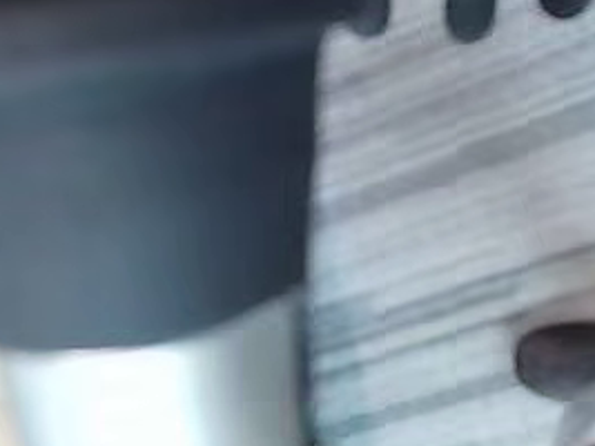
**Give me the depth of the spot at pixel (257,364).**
5.3 cm

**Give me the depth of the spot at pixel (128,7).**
4.1 cm

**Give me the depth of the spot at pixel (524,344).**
56.1 cm

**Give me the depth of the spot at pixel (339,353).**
62.7 cm

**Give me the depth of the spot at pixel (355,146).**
65.8 cm

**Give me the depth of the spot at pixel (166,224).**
4.7 cm

